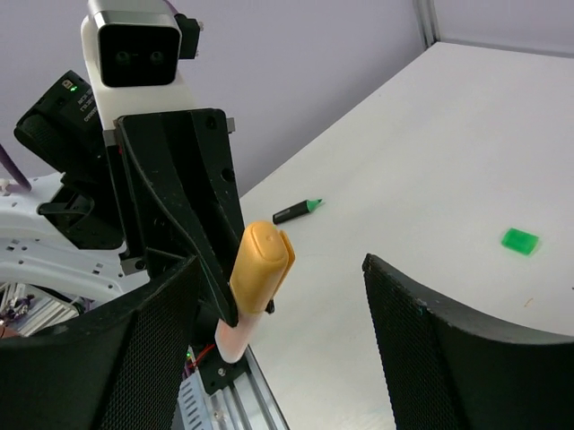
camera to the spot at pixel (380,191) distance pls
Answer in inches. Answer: 23.0
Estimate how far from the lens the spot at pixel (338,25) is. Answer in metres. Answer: 0.737
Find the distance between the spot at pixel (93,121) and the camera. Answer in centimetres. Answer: 25.2
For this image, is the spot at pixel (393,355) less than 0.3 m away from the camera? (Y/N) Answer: Y
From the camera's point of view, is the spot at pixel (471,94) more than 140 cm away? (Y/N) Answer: N
